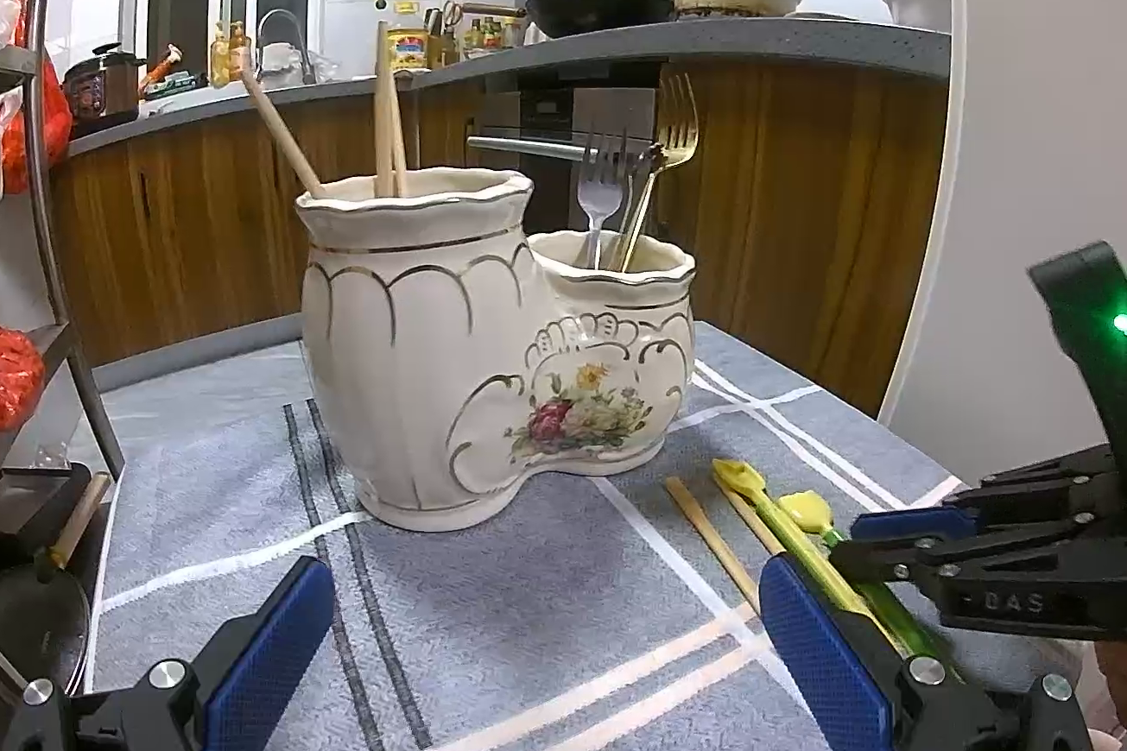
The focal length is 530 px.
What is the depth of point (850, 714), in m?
0.067
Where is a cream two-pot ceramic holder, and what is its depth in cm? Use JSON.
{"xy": [462, 360], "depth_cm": 16.7}
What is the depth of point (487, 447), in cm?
19.1
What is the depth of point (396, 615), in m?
0.176
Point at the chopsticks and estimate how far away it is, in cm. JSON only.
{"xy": [384, 110], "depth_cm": 18.0}
